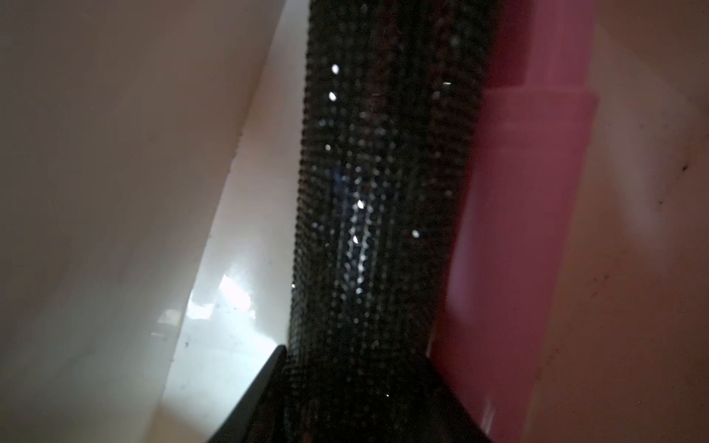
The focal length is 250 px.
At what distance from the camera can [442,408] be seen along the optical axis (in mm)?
63

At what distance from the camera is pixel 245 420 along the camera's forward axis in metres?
0.06

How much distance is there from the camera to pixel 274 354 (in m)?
0.08
